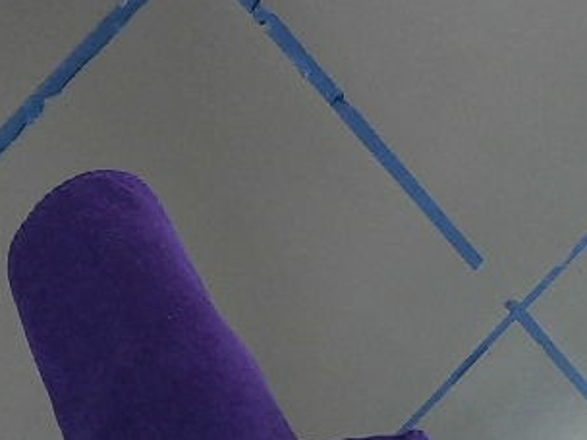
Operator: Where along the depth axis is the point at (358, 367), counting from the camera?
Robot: The point at (358, 367) sits about 0.621 m away.
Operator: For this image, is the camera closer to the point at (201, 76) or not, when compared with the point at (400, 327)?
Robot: Yes.
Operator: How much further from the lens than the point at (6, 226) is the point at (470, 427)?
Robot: The point at (470, 427) is farther by 0.285 m.
